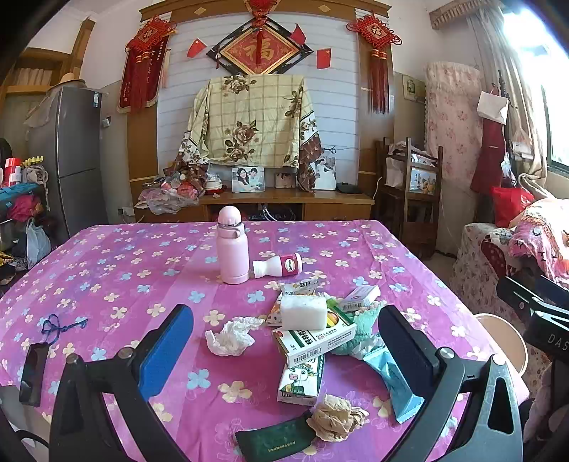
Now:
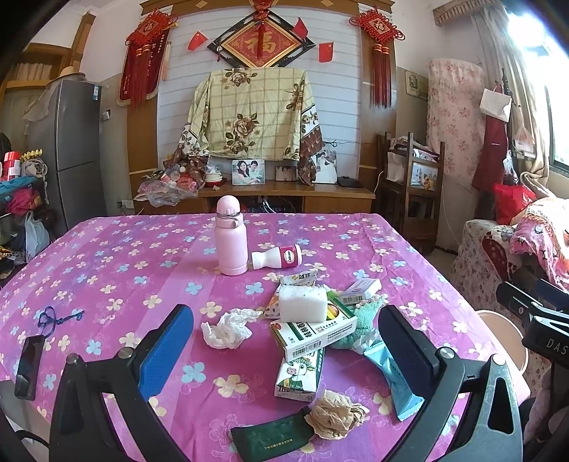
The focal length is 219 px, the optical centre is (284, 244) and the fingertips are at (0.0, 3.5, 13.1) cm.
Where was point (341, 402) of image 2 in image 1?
[341, 406]
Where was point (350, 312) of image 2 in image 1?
[349, 319]
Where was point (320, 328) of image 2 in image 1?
[321, 335]
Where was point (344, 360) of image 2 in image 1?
[344, 366]
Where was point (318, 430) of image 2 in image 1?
[319, 433]
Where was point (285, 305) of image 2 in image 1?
[286, 314]
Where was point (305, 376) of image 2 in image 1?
[307, 381]
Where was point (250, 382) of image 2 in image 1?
[254, 387]
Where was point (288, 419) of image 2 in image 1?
[291, 422]
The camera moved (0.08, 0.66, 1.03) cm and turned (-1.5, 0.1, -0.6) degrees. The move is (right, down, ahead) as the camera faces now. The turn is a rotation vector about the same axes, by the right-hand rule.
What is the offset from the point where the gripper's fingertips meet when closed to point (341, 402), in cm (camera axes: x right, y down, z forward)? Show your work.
In image 1: (341, 406)
Lens distortion: too large to triangulate
Depth: about 17.9 cm
Right of the camera: about 6.0 cm
Down from the camera: about 16.6 cm
Offset = (right, down, depth) - fingertips = (6.0, 16.6, 17.9) - (0.0, 3.5, 13.1) = (6.0, 13.1, 4.8) cm
Is that point where the fingertips would close? no
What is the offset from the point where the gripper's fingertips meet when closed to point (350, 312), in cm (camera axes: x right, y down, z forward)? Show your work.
In image 1: (349, 319)
Lens distortion: small
Corrected for the turn = (349, 319) rotated by (1.5, -0.1, 0.6) degrees = (347, 313)
Shift in x = 347 - 350 = -3 px, too small to triangulate
Depth: about 27.3 cm
Right of the camera: about 8.8 cm
Down from the camera: about 9.1 cm
Offset = (right, down, depth) - fingertips = (8.8, 9.1, 27.3) - (0.0, 3.5, 13.1) = (8.8, 5.6, 14.2) cm
Is that point where the fingertips would close? no
